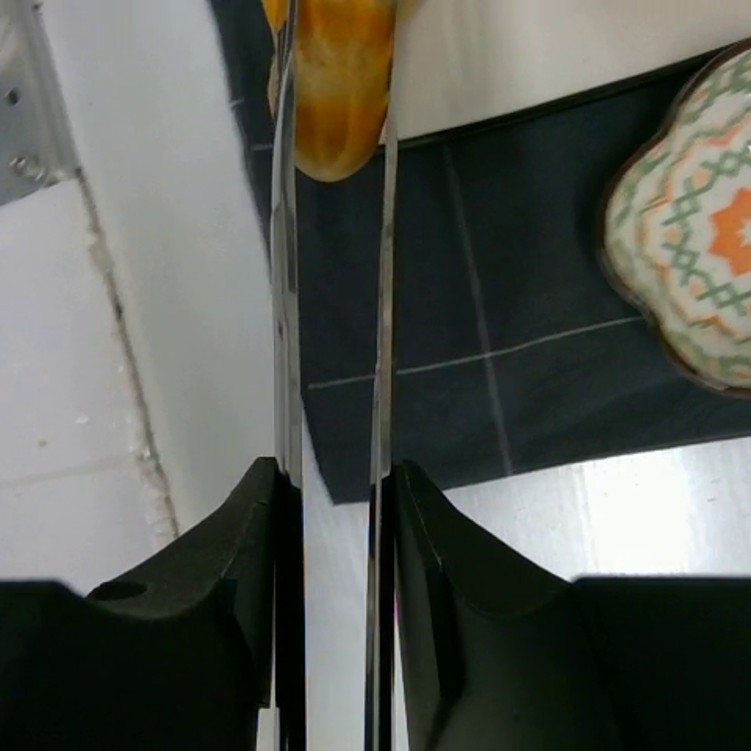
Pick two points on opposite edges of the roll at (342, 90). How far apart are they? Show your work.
Actual size ≈ 2.5 cm
Opposite edges: (296, 90), (388, 90)
Size in pixels = 388 - 296 = 92 px
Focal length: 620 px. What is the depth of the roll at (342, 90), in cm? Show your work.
Distance = focal length · actual size / size in pixels = 620 · 2.5 / 92 = 16.8 cm
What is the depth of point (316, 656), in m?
0.273
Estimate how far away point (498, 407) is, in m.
0.231
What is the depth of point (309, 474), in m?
0.259
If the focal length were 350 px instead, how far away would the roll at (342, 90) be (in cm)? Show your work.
Distance = focal length · actual size / size in pixels = 350 · 2.5 / 92 = 9.5 cm
